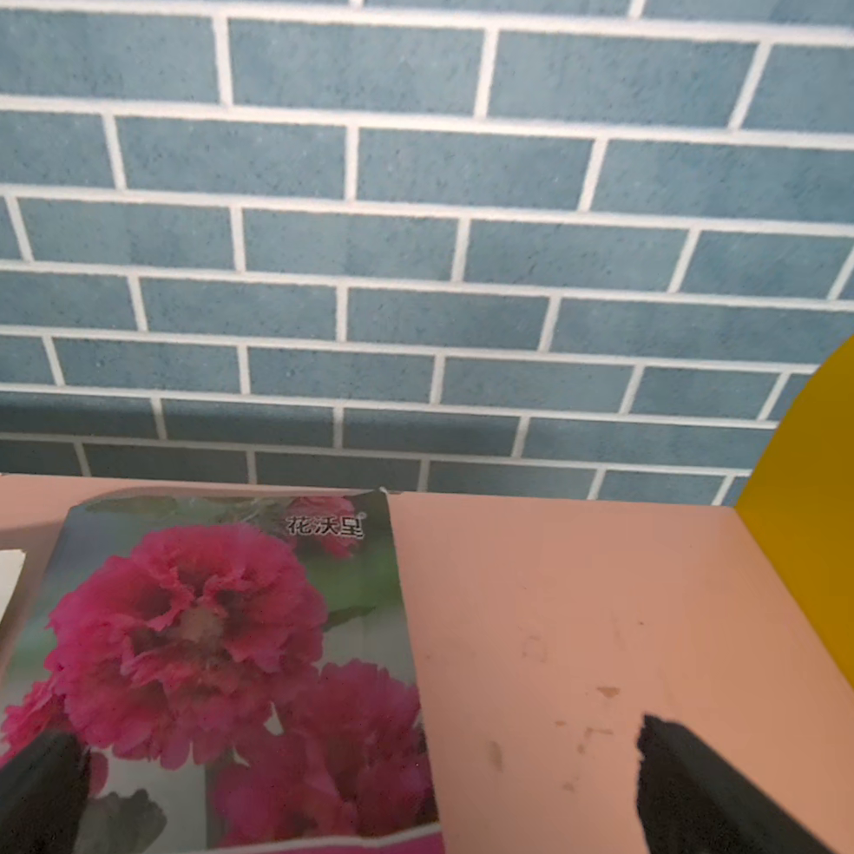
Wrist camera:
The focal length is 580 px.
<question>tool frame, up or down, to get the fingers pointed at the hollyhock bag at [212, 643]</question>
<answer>down</answer>
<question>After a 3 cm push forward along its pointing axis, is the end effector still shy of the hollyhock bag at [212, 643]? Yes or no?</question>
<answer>Yes</answer>
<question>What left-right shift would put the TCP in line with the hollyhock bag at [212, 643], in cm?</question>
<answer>4.2 to the left</answer>
